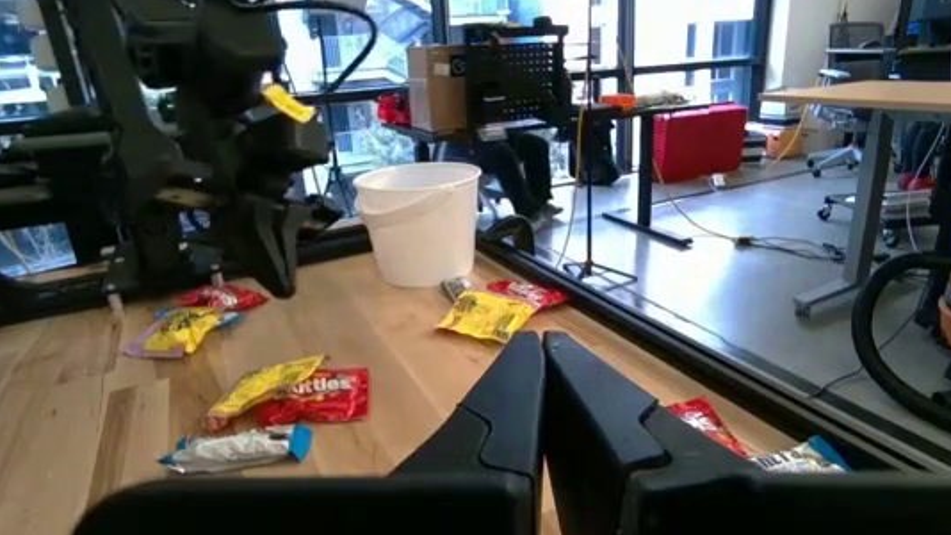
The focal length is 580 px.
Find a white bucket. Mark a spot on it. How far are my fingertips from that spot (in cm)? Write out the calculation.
Where the fingertips would meet: pixel (548, 356), depth ≈ 10.9 cm
White bucket: pixel (415, 197), depth ≈ 59.8 cm
Forward = object depth - fingertip depth = 59.8 - 10.9 = 48.9 cm
Right of the fingertips ≈ -8.9 cm
Down from the fingertips ≈ -8.1 cm
Straight-line distance = sqrt(forward^2 + right^2 + down^2) = sqrt(48.9^2 + (-8.9)^2 + (-8.1)^2) = 50.4 cm
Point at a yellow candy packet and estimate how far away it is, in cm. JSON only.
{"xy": [487, 316], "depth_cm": 54.1}
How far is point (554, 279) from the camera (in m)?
0.616
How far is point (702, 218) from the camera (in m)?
3.686
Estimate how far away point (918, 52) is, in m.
2.604
